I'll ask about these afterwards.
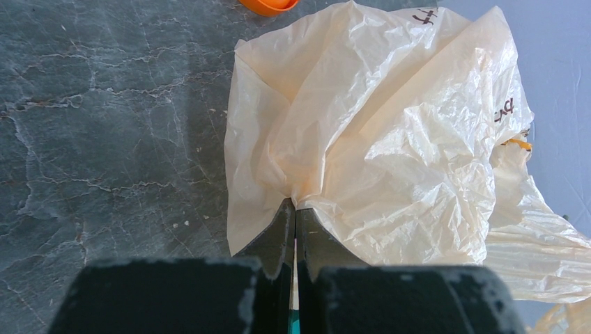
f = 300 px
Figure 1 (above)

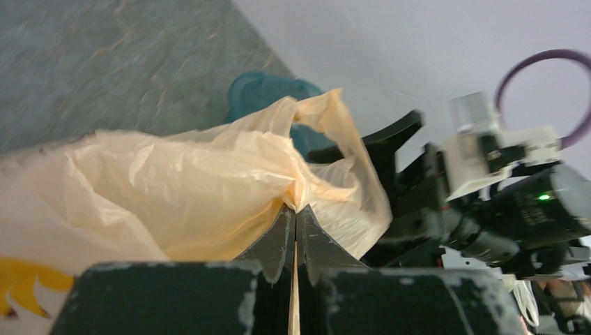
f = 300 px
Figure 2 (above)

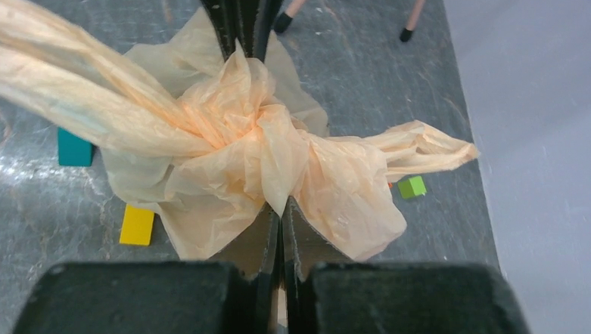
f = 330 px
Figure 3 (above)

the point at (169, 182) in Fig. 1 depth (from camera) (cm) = 17
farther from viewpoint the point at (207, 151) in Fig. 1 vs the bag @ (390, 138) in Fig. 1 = point at (207, 151) in Fig. 1
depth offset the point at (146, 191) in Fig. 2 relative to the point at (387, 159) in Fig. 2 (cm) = -14
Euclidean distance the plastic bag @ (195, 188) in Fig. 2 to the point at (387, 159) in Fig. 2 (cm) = 20
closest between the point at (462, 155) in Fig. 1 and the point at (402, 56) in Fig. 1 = point at (402, 56) in Fig. 1
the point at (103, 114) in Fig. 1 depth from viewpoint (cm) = 15
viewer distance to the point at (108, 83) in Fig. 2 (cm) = 39
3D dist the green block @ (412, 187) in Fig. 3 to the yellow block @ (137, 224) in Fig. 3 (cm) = 35
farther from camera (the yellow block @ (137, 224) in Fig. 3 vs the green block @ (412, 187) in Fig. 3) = green block
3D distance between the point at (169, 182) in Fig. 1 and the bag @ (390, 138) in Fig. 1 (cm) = 12
